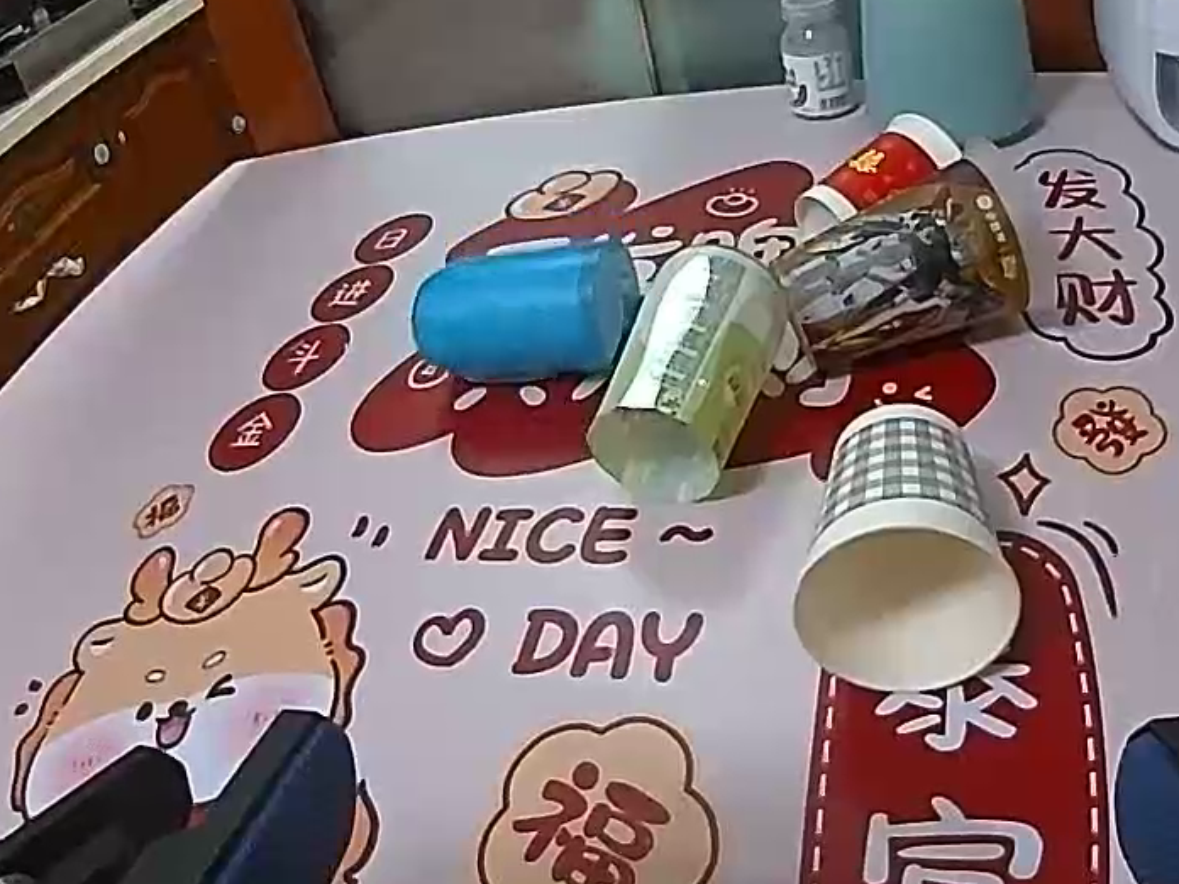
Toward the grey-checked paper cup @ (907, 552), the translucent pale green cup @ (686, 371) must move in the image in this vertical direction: down.
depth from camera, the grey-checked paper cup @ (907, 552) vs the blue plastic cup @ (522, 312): closer
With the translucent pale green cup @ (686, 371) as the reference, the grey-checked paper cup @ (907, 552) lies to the right in the picture.
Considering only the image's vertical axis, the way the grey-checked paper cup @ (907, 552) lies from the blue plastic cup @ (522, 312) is down.
